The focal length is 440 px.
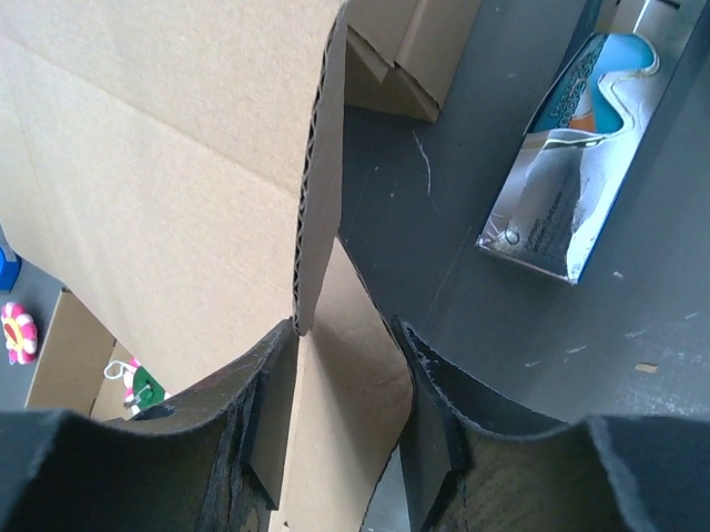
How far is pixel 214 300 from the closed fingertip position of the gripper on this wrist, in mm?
74

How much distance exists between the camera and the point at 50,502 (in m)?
0.03

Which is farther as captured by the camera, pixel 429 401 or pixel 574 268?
pixel 574 268

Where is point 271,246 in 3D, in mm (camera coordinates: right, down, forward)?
(-30, -8, 156)

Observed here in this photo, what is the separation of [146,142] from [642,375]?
24.6cm

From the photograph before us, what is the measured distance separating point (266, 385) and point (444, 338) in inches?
6.86

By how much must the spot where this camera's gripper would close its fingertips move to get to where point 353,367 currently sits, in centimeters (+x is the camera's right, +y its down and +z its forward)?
(0.3, 0.9, -1.8)

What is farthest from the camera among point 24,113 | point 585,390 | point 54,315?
point 54,315

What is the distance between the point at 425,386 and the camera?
0.296 ft

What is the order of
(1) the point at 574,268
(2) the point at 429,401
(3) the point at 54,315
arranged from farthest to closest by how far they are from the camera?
(3) the point at 54,315 > (1) the point at 574,268 > (2) the point at 429,401

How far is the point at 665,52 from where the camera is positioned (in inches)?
6.55

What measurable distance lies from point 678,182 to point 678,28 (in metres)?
0.07

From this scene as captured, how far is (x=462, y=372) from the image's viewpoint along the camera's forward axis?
0.10 meters

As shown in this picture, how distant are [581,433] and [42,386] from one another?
0.44 metres

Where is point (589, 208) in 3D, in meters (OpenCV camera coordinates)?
(0.098, -0.025, 0.180)

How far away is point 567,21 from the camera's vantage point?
0.729 ft

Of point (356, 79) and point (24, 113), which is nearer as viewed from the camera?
point (356, 79)

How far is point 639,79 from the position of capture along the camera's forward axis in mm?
169

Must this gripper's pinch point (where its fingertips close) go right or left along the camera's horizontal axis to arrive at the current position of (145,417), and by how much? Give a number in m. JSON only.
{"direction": "left", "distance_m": 0.031}

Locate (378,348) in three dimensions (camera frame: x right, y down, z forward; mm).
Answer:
(7, 22, 122)

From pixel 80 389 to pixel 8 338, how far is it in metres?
0.16

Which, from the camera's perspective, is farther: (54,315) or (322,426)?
(54,315)

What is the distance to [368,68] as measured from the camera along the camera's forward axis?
195mm

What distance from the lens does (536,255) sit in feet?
0.62

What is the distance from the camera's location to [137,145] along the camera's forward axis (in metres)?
0.19

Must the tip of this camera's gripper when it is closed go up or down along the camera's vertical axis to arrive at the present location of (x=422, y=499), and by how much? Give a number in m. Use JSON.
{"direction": "down", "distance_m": 0.027}

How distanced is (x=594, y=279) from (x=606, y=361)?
4.0 centimetres
